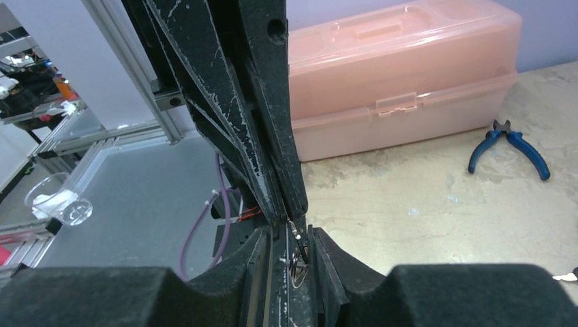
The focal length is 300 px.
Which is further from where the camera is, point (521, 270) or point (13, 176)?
point (13, 176)

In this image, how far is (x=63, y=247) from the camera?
605mm

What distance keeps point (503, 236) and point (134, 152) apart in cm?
85.3

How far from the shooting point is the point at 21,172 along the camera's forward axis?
2317 millimetres

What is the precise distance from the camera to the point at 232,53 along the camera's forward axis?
119 mm

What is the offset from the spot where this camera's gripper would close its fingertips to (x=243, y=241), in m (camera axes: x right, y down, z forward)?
(-0.084, 0.092, 0.361)

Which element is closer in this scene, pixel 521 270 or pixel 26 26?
pixel 521 270

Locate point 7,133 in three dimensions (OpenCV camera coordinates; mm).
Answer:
(-2220, -260, 2263)

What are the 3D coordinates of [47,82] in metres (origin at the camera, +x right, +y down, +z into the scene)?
(-1.113, -0.379, 1.317)

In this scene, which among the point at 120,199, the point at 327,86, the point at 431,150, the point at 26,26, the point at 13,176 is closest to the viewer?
the point at 327,86

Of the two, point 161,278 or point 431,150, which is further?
point 431,150

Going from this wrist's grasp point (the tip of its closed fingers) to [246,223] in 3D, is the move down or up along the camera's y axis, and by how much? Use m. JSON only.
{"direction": "down", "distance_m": 0.067}

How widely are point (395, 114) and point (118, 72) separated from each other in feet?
2.465

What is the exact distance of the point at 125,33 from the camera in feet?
1.986

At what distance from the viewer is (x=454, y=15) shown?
0.489 metres

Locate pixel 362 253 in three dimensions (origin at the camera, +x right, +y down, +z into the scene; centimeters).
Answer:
(10.5, 13.3, 45.5)

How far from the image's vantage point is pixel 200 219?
57.0cm

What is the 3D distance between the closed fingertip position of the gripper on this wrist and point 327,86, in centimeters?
39.5

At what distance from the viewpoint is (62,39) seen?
2.530ft

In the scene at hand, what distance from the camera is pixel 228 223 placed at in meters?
0.541

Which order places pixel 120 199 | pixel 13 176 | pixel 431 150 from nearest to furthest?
pixel 431 150 → pixel 120 199 → pixel 13 176

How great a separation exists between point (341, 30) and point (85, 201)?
68.0 cm

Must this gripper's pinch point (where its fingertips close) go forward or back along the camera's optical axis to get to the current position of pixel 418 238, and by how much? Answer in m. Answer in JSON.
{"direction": "forward", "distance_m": 0.305}

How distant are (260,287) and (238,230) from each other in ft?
1.461

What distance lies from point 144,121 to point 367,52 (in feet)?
2.419

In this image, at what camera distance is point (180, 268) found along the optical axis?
19.70 inches

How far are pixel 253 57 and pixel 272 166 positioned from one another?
0.148 ft
